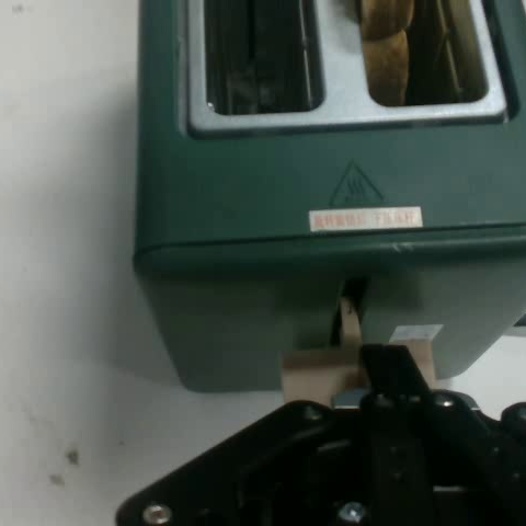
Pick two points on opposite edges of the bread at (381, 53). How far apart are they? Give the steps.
Actual size ≈ 1.6 cm
Opposite edges: (363, 53), (409, 53)
Apparent size = 409 - 363 = 46 px
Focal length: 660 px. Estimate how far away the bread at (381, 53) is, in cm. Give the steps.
Depth = focal length * actual size / apparent size = 660 * 1.6 / 46 = 23.0 cm
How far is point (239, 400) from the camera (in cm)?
32.4
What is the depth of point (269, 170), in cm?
19.0
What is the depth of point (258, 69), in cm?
30.9
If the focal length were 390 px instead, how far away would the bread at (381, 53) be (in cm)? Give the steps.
Depth = focal length * actual size / apparent size = 390 * 1.6 / 46 = 13.6 cm
